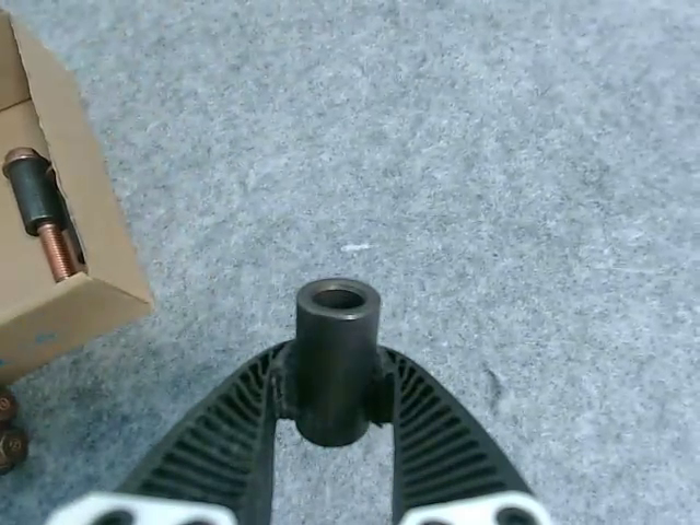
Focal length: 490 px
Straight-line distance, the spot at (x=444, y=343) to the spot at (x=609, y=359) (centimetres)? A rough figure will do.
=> about 7 centimeters
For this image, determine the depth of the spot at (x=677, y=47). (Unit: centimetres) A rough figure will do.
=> about 24 centimeters
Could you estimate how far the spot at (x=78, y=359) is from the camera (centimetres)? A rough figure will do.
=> about 23 centimeters
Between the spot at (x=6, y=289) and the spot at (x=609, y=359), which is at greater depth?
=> the spot at (x=6, y=289)
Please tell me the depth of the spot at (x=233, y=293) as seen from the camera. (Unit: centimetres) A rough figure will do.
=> about 23 centimeters
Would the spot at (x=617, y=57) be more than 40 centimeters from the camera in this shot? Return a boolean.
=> false
